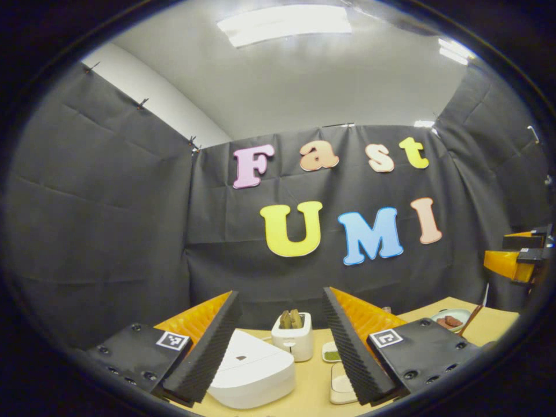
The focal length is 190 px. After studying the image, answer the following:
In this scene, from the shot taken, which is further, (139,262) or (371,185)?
(371,185)

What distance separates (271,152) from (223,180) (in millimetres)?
414

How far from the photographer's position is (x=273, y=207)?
1.099 m

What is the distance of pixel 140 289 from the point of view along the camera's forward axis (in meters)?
0.692

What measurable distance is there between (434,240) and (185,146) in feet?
6.438

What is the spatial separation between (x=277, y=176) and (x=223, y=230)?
52.1 centimetres

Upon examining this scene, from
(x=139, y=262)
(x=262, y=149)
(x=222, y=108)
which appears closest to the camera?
(x=139, y=262)

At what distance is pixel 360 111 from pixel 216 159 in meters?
2.569

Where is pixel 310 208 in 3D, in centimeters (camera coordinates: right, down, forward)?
(18.2, 0.2, 103.6)

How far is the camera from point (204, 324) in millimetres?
92

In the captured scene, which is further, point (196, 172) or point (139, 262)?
point (196, 172)

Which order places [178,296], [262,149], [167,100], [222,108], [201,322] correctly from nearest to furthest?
[201,322] → [178,296] → [262,149] → [167,100] → [222,108]

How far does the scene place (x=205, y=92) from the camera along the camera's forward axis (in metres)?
2.192

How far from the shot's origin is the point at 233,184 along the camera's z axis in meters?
1.253

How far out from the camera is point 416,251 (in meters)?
0.801

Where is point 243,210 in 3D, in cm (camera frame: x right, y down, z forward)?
(-21.8, 1.5, 115.4)

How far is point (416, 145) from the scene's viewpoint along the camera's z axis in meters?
1.019

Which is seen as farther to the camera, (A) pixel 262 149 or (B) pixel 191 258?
(A) pixel 262 149

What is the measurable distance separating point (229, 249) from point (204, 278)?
27.5cm

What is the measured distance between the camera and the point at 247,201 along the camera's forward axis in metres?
1.172

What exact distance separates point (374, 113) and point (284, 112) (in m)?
1.556

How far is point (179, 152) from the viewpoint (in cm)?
126.3

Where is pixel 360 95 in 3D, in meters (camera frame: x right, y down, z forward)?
(1.257, -1.970, 2.132)
